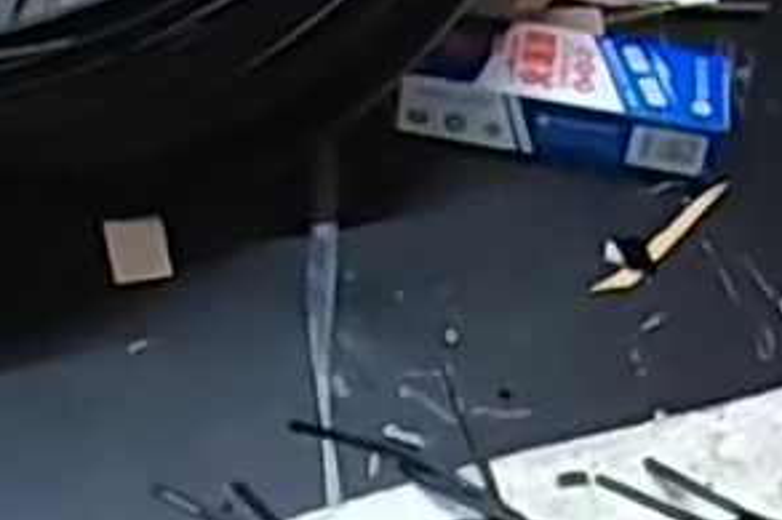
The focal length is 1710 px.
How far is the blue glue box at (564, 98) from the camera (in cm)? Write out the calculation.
Edge pixels: (402, 80), (733, 122)
True size ≈ 10.8 cm
Size in pixels = √((733 − 402)² + (122 − 80)²) = 334 px
Depth = focal length × true size ÷ size in pixels = 1710 × 10.8 ÷ 334 = 55.3 cm
